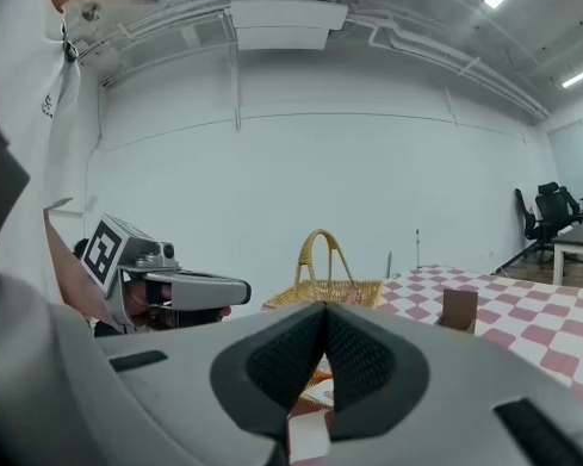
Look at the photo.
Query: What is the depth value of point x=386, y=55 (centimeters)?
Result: approx. 138.3cm
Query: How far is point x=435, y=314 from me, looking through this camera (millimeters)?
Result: approx. 451mm
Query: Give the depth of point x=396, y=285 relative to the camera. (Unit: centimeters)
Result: approx. 76.2cm
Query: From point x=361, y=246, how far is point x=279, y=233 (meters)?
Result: approx. 0.696m
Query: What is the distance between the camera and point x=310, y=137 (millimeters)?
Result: approx. 1423mm
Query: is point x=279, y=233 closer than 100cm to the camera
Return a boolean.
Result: false
